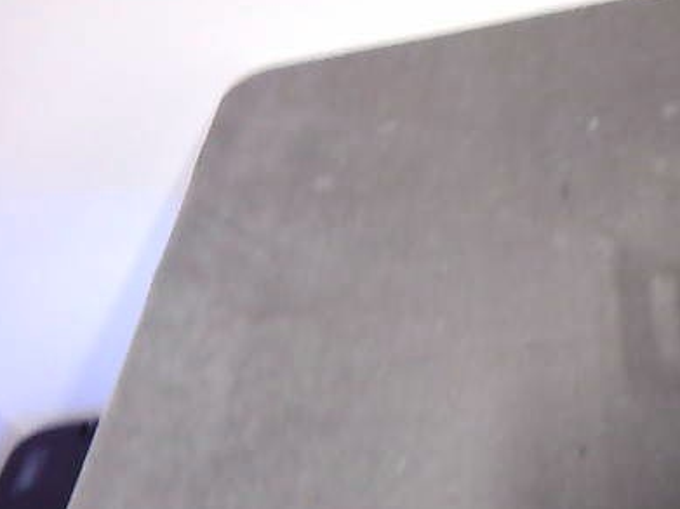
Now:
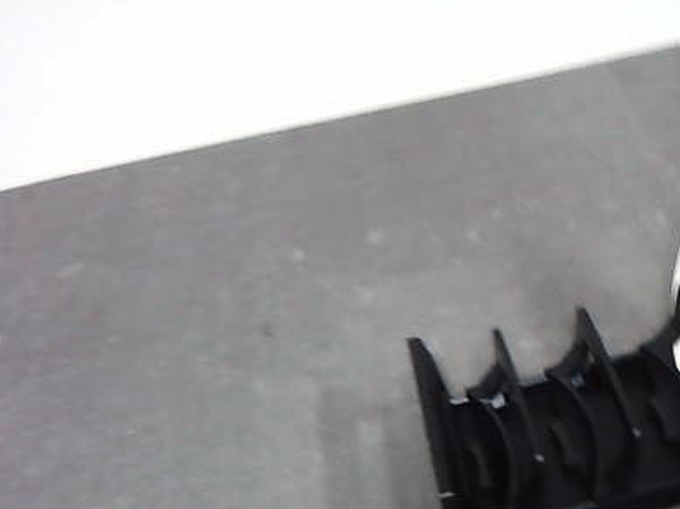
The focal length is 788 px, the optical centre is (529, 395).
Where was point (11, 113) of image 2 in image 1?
out of view
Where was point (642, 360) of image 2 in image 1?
out of view
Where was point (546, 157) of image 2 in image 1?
out of view
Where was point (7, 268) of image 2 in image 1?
[333, 122]
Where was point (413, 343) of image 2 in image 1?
out of view
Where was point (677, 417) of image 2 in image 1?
out of view
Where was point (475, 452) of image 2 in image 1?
out of view
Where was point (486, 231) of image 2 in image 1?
out of view
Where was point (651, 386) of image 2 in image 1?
out of view
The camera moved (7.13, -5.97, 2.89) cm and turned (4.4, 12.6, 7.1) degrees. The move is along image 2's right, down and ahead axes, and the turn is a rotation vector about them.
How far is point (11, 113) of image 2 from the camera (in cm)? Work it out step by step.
Same point in image 1: out of view, so can't triangulate
Depth ≈ 70.2 cm
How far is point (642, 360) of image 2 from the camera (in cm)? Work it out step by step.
Same point in image 1: out of view, so can't triangulate
Depth ≈ 52.8 cm
